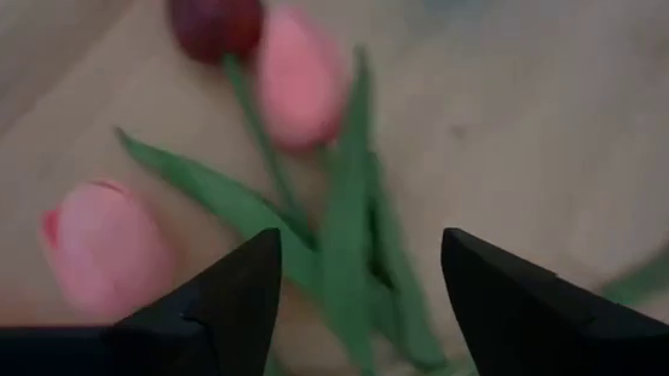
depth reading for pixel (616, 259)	17.2 cm
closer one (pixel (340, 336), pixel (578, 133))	pixel (340, 336)
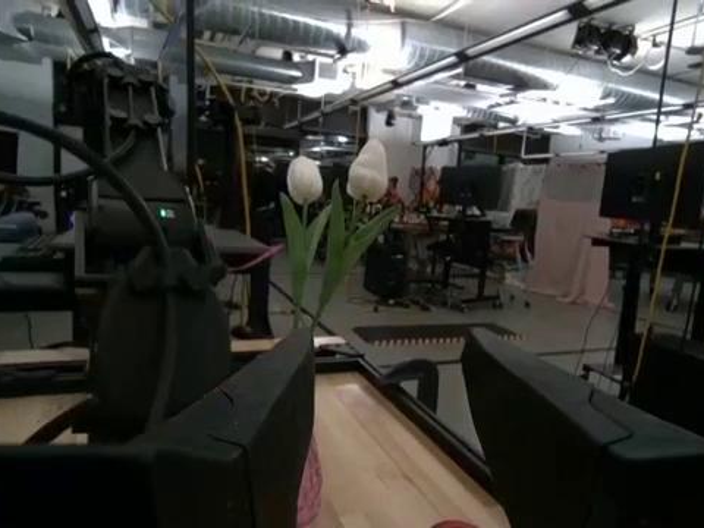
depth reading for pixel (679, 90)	472.4 cm
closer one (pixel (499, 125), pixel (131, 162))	pixel (131, 162)
